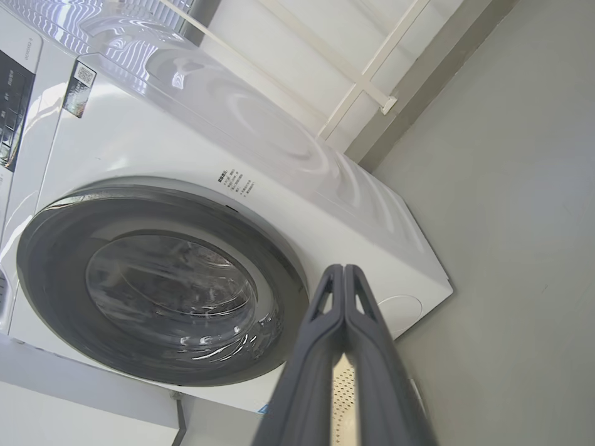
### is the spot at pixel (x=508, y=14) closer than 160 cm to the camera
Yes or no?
Yes

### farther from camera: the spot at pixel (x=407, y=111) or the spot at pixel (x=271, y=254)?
The spot at pixel (x=407, y=111)

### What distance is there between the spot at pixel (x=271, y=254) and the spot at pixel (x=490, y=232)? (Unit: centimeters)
Around 44.3 cm

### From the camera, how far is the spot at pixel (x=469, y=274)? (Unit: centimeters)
Around 57.9 cm

